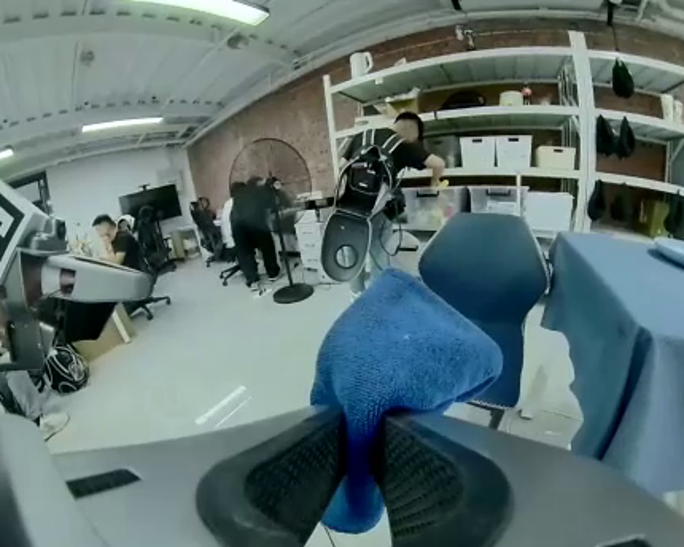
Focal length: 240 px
Operator: How far away does the point at (498, 86) sit from the point where this was shot?
Robot: 1.54 metres
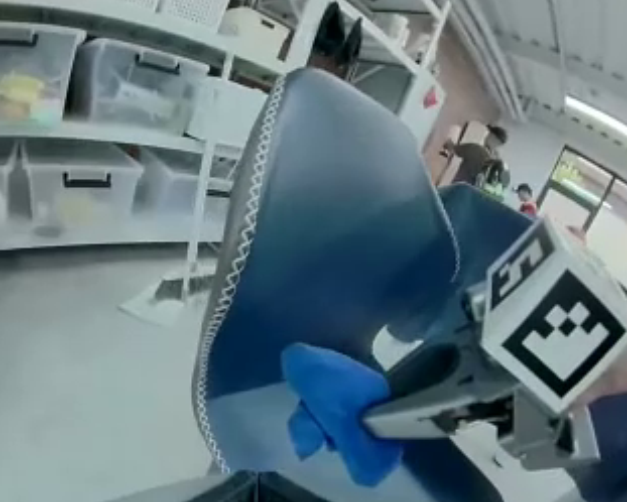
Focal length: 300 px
Operator: How far away does the point at (492, 297) sit from the point where this was shot?
Robot: 0.18 metres
